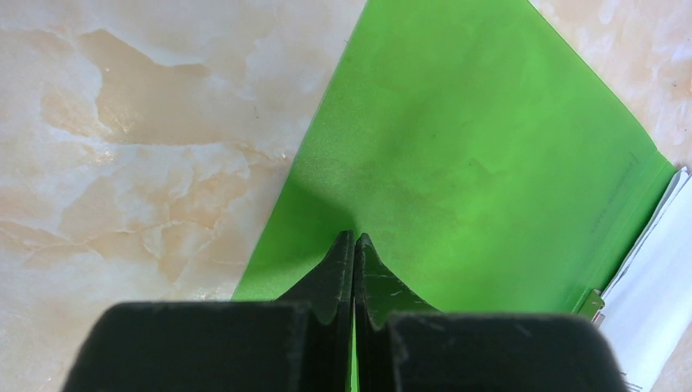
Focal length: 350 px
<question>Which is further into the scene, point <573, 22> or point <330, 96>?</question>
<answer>Point <573, 22>, it's more distant.</answer>
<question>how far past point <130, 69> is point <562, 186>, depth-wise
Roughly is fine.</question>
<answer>Point <562, 186> is farther by 0.11 metres.</answer>
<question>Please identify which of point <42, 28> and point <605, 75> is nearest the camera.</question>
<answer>It's point <42, 28>.</answer>
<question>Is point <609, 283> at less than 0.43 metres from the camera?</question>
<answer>Yep.</answer>
